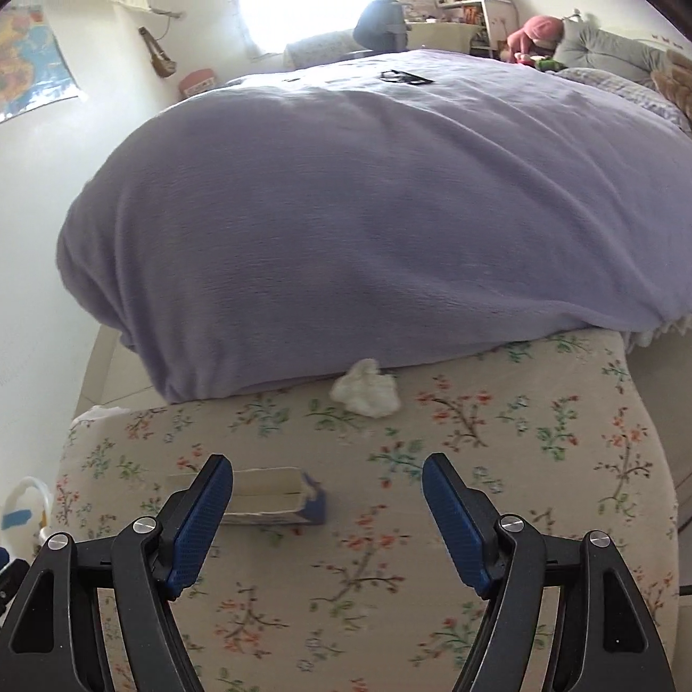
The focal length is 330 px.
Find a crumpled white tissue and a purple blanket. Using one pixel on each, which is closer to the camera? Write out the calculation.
Crumpled white tissue: pixel (367, 394), depth ≈ 22.4 cm
Purple blanket: pixel (406, 229), depth ≈ 18.1 cm
Depths: 18.1 < 22.4
Answer: purple blanket
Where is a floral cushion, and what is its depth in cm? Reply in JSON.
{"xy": [380, 586], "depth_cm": 17.1}
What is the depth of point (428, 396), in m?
0.229
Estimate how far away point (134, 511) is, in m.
0.238
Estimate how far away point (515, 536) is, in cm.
6.5
